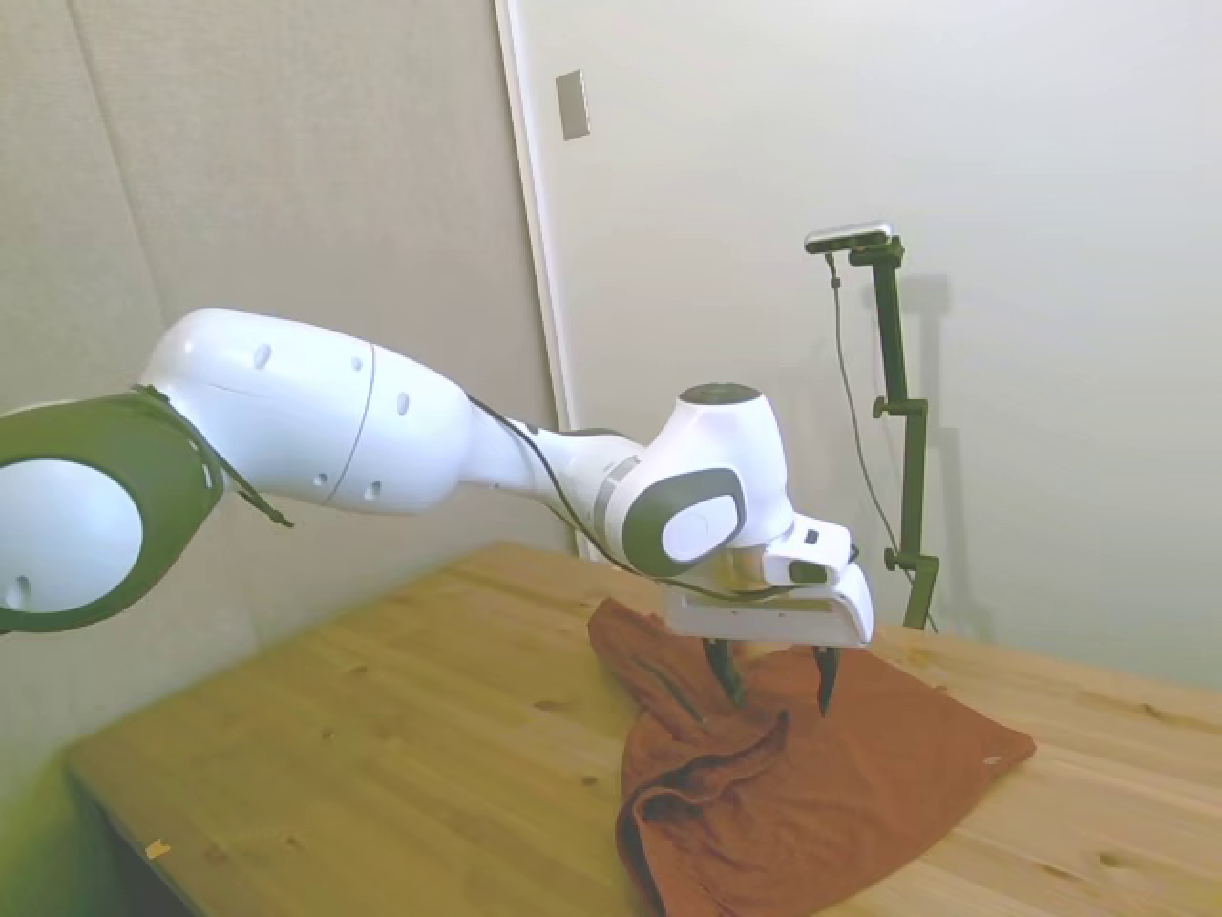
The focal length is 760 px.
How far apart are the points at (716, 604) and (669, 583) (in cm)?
4.9
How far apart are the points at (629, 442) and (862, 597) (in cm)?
24.1
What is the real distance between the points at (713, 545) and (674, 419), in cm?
10.7
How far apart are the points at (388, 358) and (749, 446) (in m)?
0.293
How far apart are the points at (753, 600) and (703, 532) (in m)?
0.146
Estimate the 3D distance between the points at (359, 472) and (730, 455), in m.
0.291
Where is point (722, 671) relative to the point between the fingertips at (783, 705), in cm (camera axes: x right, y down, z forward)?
-6.2, -3.5, -0.3
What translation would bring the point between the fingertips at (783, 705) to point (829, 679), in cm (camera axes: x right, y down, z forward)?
3.1, -4.2, -5.3
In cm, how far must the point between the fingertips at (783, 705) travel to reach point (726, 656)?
8.2
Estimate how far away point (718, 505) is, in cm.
59.6
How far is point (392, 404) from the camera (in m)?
0.459
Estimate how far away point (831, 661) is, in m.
0.709
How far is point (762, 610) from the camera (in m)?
0.706
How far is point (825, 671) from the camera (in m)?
0.716
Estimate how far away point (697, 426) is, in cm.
61.0
